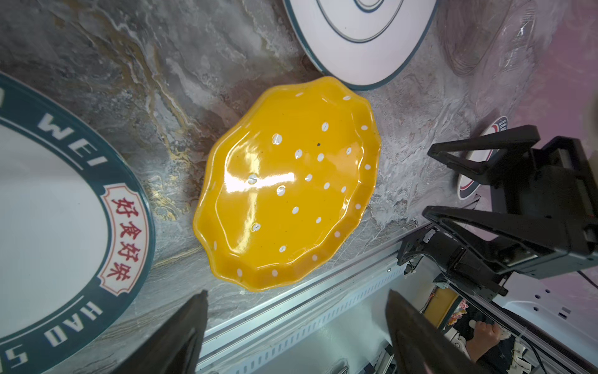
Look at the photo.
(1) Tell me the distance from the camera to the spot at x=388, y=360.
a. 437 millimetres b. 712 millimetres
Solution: b.
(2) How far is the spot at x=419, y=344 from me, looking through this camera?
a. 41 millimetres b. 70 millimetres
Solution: b.
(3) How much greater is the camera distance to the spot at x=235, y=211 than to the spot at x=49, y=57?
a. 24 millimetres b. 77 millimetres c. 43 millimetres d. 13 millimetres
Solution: b.
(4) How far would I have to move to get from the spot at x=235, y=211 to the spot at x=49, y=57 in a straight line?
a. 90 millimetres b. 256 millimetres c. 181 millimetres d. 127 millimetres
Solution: d.
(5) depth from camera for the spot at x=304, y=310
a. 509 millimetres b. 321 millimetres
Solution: b.
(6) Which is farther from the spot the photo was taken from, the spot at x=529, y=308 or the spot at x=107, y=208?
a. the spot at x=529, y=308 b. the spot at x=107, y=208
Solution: a.
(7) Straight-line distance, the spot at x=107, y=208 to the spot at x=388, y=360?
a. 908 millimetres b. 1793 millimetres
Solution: a.
